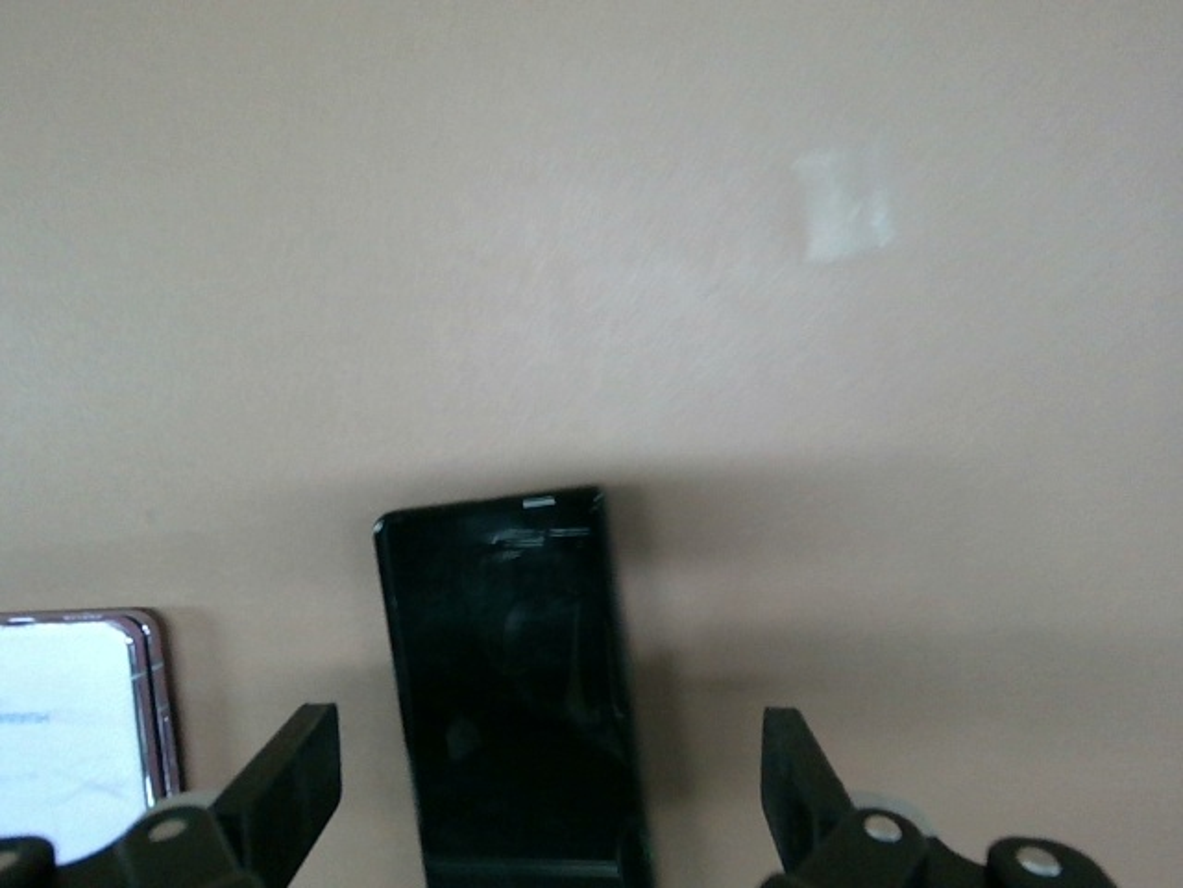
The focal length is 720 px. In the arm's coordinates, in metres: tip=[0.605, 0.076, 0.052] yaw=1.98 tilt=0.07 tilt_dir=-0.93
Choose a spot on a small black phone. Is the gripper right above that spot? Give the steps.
Small black phone: at (503, 611)
Going straight down, the gripper lands at: (571, 652)
Offset right in the image ~ -0.020 m
Offset up in the image ~ 0.012 m
Image right, in the arm's axes = (cos(yaw), sin(yaw)) = (cos(1.98), sin(1.98)) = (-0.398, 0.917)
Image up, in the arm's axes = (-sin(yaw), cos(yaw)) = (-0.917, -0.398)
Move = offset right * image right + offset up * image up = -0.020 * (-0.398, 0.917) + 0.012 * (-0.917, -0.398) = (-0.003, -0.023) m
Goal = tip + move = (0.605, 0.076) + (-0.003, -0.023) = (0.602, 0.053) m
Length of the move = sqrt((-0.003)**2 + (-0.023)**2) = 0.023 m
Lined up (within 0.02 m)? 0.023 >= 0.02, so no
